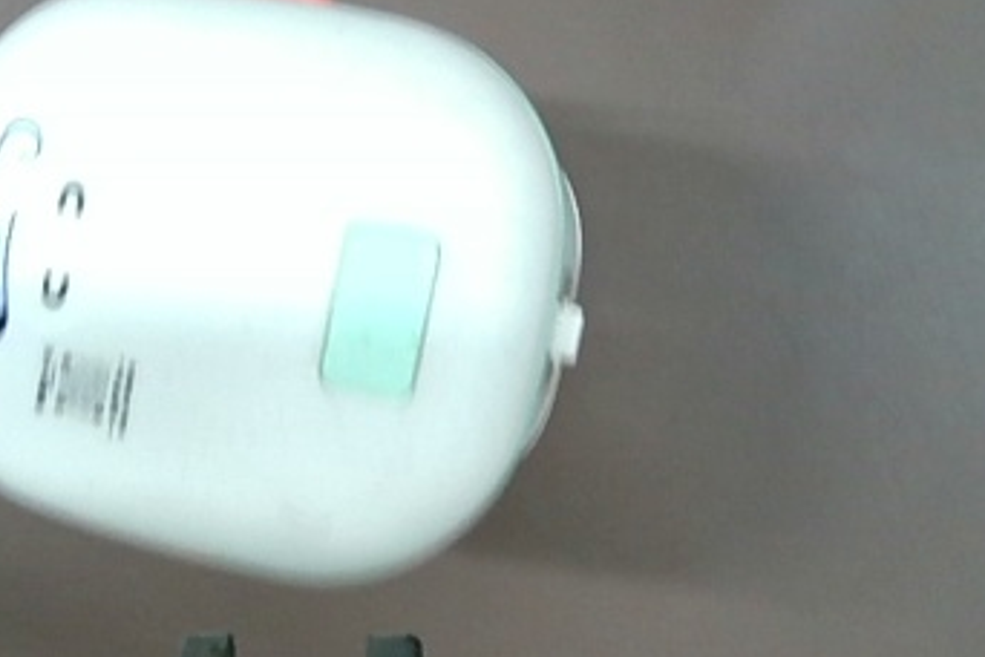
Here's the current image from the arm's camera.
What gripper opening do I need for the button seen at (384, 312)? 2.7 cm
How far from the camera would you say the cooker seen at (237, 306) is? 30.0 cm
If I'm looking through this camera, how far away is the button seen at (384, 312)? 29.5 cm
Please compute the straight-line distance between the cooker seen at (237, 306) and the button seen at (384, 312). 4.0 cm
